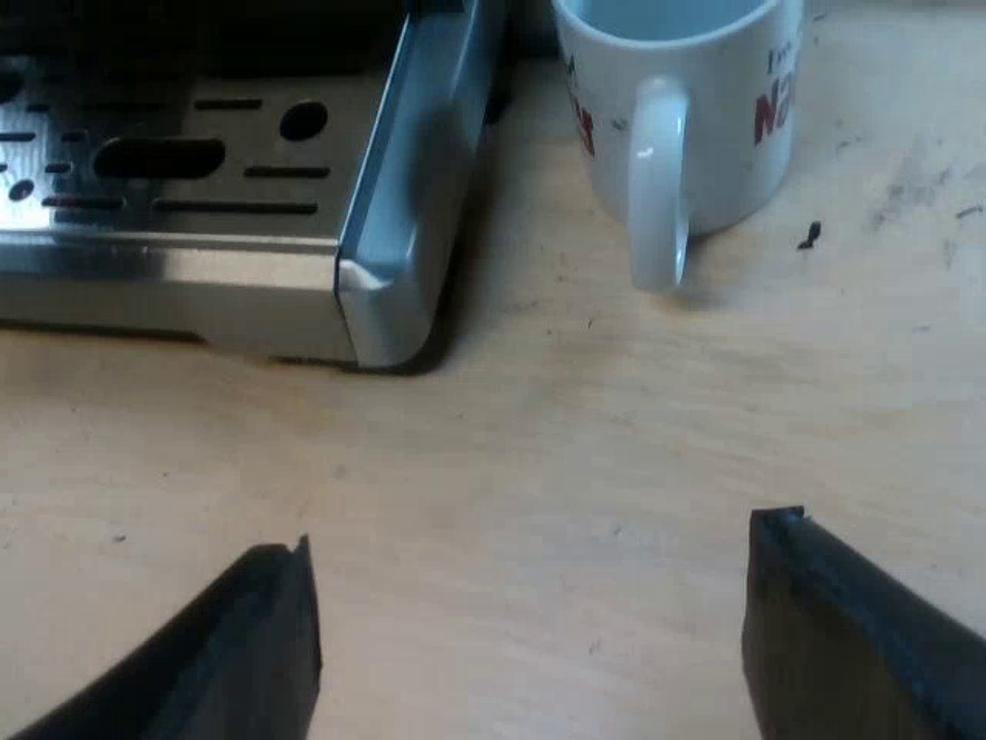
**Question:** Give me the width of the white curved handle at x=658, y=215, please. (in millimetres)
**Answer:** 16 millimetres.

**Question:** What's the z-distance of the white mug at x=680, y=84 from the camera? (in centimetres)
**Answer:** 29.1 centimetres.

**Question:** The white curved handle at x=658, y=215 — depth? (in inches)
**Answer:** 11.4 inches.

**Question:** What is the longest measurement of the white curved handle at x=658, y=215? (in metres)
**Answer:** 0.067 metres.

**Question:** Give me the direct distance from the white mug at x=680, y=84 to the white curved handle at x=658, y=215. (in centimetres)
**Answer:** 4.0 centimetres.

